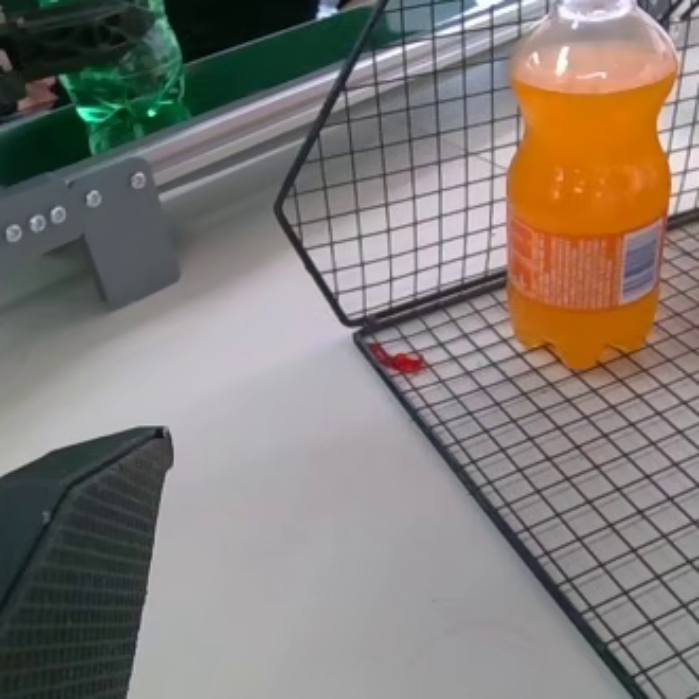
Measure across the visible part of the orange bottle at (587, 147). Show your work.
Actual size ≈ 5.1 cm
Opposite edges: (517, 145), (661, 150)
Size in pixels = √((661 - 517)² + (150 - 145)²) = 144 px
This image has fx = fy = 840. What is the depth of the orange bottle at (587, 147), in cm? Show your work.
Depth = focal length · actual size / size in pixels = 840 · 5.1 / 144 = 29.8 cm
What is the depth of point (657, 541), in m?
0.28
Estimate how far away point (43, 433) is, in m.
0.36
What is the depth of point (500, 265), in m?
0.42
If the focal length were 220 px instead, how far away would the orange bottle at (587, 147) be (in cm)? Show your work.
Depth = focal length · actual size / size in pixels = 220 · 5.1 / 144 = 7.8 cm
